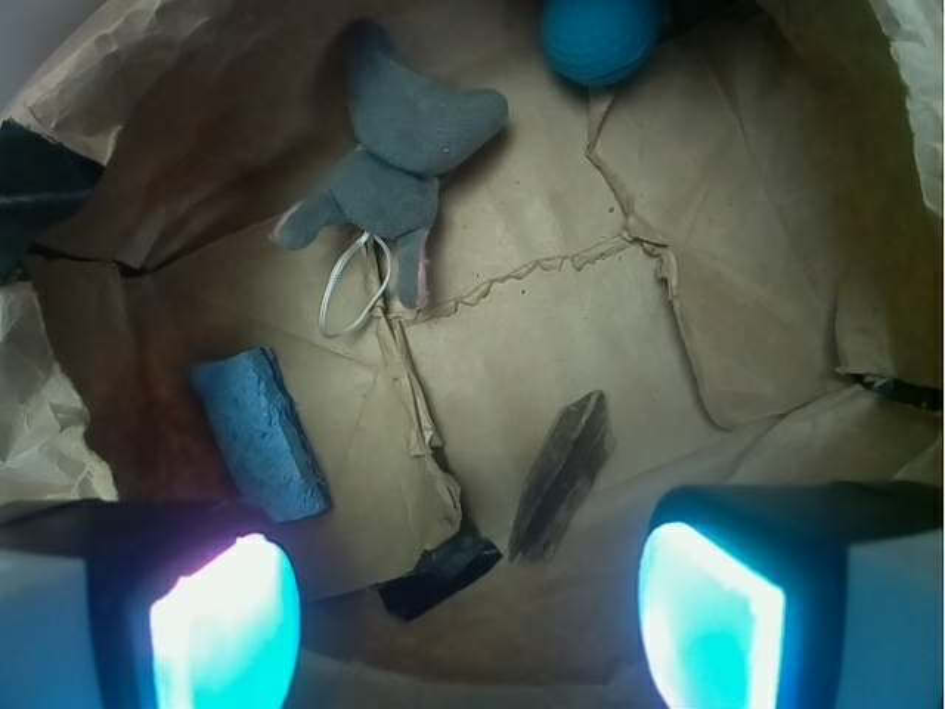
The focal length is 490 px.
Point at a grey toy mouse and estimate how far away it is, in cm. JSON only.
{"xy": [392, 149], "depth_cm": 16.0}
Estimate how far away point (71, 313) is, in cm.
12.4
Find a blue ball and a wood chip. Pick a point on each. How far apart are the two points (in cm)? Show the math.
Blue ball: pixel (597, 37), depth: about 15.2 cm
Wood chip: pixel (564, 476), depth: about 19.0 cm
Gap in the image plane: about 15.0 cm
Depth gap = 19.0 - 15.2 = 3.8 cm
Straight-line distance = sqrt(gap in the image plane^2 + depth gap^2) = sqrt(15.0^2 + 3.8^2) = 15.5 cm
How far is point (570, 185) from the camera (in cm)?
18.9
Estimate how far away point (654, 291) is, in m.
0.188
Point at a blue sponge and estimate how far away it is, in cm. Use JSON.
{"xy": [259, 429], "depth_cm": 18.1}
